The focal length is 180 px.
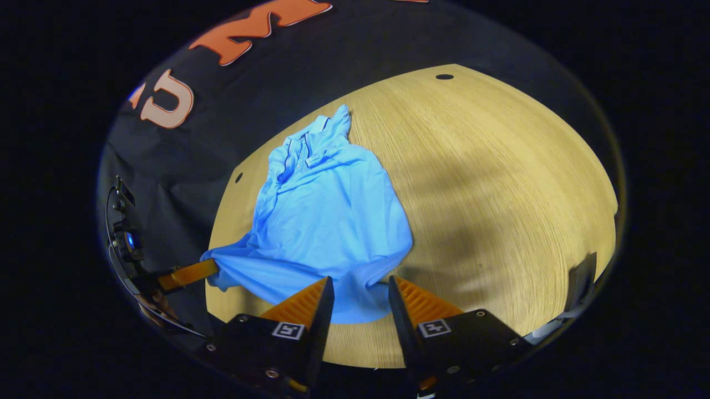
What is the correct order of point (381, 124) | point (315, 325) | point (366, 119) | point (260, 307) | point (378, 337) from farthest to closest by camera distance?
point (366, 119) > point (381, 124) > point (260, 307) > point (378, 337) > point (315, 325)

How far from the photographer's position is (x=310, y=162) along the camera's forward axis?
1.033ft

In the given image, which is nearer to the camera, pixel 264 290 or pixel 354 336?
pixel 354 336

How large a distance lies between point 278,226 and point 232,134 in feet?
1.744

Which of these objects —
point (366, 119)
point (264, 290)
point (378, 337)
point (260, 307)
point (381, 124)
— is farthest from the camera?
point (366, 119)

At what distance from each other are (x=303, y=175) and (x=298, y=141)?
163 mm

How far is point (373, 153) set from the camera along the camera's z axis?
28.7 cm

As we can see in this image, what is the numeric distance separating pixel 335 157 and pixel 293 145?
0.617 feet

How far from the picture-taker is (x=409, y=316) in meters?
0.082

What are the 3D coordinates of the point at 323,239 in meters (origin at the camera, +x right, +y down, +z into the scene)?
(-0.045, 0.057, 0.241)

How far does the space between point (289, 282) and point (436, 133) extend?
0.330 m

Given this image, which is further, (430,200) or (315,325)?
(430,200)

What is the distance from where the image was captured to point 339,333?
16.1 centimetres

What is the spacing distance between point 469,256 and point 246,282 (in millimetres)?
293

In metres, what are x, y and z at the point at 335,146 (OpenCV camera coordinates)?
(-0.037, -0.121, 0.314)

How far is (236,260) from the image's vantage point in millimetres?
218

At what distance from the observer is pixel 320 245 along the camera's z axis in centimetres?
23.7

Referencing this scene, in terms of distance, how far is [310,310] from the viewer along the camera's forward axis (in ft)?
0.300

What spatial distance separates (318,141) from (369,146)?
138 mm

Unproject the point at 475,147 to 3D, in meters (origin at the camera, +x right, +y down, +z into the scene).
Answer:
(0.168, -0.091, 0.199)

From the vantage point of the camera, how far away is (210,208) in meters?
0.694

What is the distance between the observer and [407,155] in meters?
0.249
